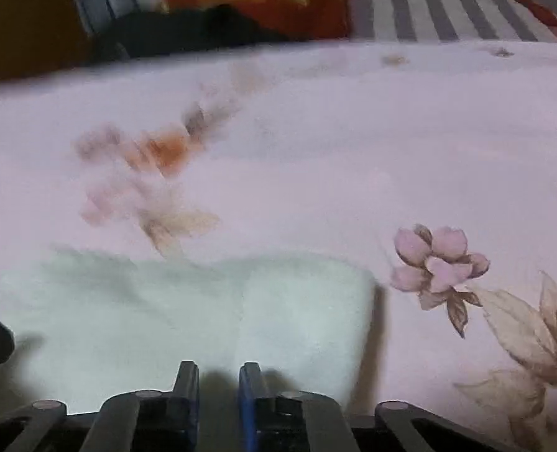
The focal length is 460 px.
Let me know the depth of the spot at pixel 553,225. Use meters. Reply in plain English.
The spot at pixel 553,225 has a depth from the camera of 0.21m.
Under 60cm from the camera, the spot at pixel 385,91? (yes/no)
yes
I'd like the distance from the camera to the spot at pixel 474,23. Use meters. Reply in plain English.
The camera sees the spot at pixel 474,23 at a depth of 1.00m.
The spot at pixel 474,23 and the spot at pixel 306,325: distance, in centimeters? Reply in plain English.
The direct distance between the spot at pixel 474,23 and the spot at pixel 306,325 works out to 111cm.
